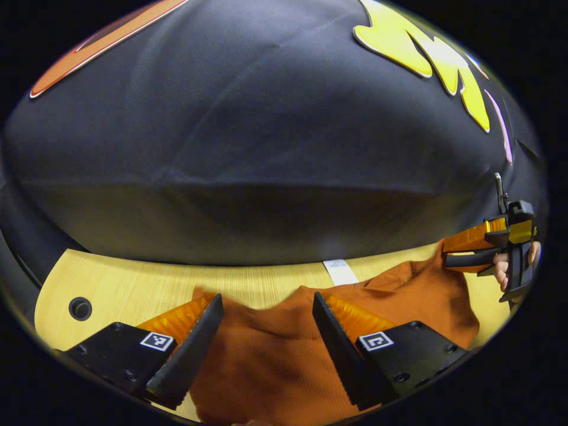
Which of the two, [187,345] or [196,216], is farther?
[196,216]

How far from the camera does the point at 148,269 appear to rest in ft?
0.76

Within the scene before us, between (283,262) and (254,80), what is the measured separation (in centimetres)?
25.9

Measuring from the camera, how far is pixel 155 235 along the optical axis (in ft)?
0.62

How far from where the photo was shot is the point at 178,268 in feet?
0.81

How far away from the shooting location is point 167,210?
0.526 ft

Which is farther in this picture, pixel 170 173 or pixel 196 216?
pixel 196 216

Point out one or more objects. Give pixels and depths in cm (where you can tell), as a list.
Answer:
- orange knit garment (263,361)
- round black grommet (80,309)
- wooden table (144,287): 20.0 cm

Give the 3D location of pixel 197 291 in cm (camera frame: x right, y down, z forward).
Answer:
(-11.7, 12.1, 21.8)

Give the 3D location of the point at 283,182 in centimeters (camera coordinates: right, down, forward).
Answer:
(-0.1, -2.9, 15.5)

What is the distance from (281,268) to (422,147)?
0.875 ft

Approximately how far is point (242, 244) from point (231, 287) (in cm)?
8.0

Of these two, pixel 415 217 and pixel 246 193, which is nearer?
pixel 246 193

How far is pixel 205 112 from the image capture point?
109 mm

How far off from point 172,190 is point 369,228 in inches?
9.31

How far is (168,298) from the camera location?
0.20m

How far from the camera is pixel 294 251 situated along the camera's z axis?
254 mm

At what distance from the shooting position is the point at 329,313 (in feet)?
0.37
